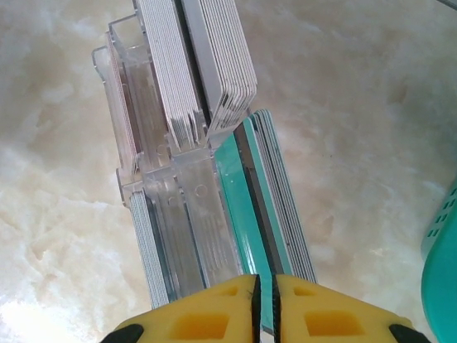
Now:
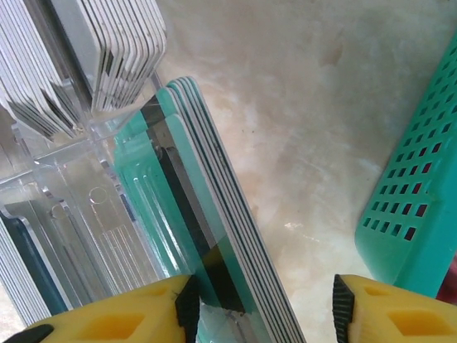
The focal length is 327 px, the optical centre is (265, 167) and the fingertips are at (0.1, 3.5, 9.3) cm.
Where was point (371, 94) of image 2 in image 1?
[435, 125]
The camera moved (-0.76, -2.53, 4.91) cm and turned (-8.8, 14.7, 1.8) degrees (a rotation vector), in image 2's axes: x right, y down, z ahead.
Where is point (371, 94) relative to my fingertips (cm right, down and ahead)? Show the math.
In image 1: (435, 125)
Lens distortion: small
Without the rotation = (435, 125) rotated by (8.8, -14.7, -1.8) degrees = (340, 75)
Disparity in x = 340 - 371 = -31 px
Pixels from centre = 340 - 265 = 75 px
Depth = (focal length · move right - pixels from centre · move ahead) / disparity = (327 · (-0.76) - 75 · 4.91) / (-31) = (-248.52 - 368.25) / (-31) = -616.77 / (-31) = 19.9 cm
Right of the camera = (x - centre x) · depth / focal length = (371 - 265) · 19.9 / 327 = 6.5 cm
Down from the camera = (y - centre y) · depth / focal length = (94 - 167) · 19.9 / 327 = -4.4 cm
From the fingertips = (right, down, depth) - fingertips = (6.5, -4.4, 19.9) - (0.1, 3.5, 9.3) = (6.4, -7.9, 10.6) cm
Is that point where the fingertips would close? no
